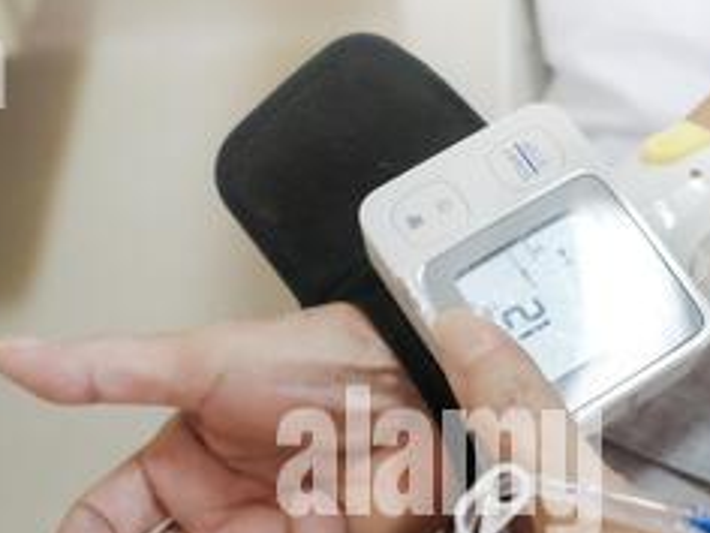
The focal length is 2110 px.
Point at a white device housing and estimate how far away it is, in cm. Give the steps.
Pixel: (518, 215)
Edges: (407, 173), (696, 356)
Span in the image = √((696 - 407)² + (356 - 173)²) = 342 px
Actual span ≈ 8.7 cm
Depth = focal length × actual span / span in the image = 2110 × 8.7 / 342 = 53.7 cm
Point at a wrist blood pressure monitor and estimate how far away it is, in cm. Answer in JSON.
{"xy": [500, 224], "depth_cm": 53.7}
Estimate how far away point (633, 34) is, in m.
0.707
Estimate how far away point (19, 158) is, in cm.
75.1
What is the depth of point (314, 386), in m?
0.560
